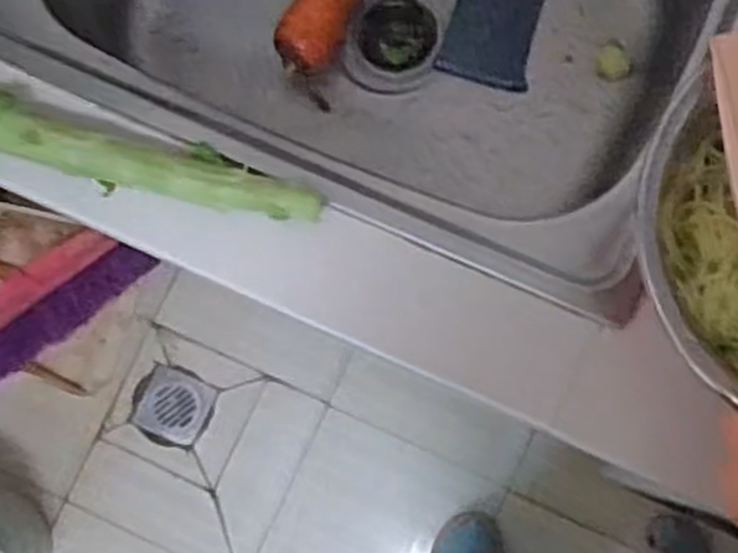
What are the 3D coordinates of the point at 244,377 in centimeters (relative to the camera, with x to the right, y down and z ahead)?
(-19.1, 15.9, 144.2)

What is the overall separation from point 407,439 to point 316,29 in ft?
2.355

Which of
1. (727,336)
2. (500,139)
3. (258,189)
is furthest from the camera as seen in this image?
(500,139)

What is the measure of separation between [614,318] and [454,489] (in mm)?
777

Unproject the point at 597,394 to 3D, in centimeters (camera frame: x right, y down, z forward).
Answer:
(15.8, 8.2, 62.8)

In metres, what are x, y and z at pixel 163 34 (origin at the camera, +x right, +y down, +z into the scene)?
(-0.196, -0.231, 0.922)

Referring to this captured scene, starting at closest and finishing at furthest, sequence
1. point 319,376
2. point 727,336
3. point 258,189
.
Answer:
point 727,336
point 258,189
point 319,376

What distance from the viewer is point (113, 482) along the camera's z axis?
56.07 inches

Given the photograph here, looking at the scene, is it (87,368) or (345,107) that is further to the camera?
(87,368)

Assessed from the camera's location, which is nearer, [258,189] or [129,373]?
[258,189]

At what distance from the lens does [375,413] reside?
55.14 inches

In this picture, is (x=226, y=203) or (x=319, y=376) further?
(x=319, y=376)

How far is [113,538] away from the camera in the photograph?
1404mm

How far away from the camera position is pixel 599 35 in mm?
844

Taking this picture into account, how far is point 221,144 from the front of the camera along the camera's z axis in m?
0.652

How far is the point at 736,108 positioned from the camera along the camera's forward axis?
0.518 meters

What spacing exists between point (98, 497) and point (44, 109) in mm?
889

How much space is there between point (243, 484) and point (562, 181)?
2.593 feet

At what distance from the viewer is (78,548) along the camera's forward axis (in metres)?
1.409

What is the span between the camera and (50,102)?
0.689 m

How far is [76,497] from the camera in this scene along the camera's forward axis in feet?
4.705

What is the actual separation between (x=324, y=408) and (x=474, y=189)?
66.9cm

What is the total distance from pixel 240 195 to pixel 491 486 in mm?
839
